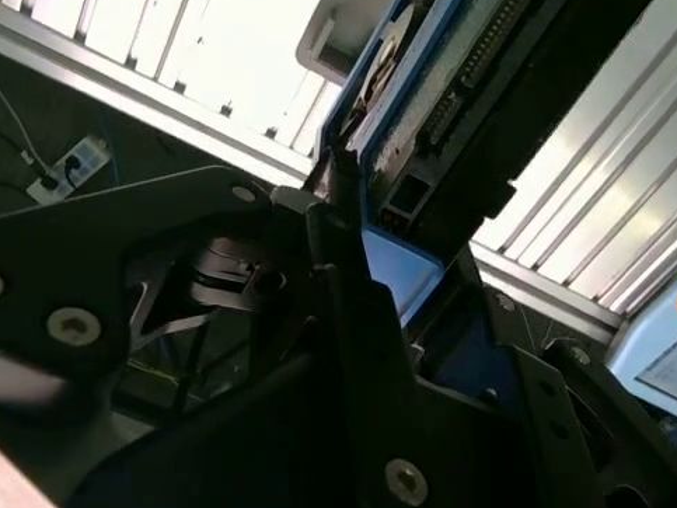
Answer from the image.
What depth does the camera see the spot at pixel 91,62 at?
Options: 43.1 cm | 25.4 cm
43.1 cm
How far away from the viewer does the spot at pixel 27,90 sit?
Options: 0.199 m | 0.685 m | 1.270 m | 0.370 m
1.270 m
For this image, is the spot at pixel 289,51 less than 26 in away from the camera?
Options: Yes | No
Yes
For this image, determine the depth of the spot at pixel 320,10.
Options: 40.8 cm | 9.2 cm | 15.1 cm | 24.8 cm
40.8 cm
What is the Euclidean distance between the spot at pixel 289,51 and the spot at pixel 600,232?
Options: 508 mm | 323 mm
323 mm
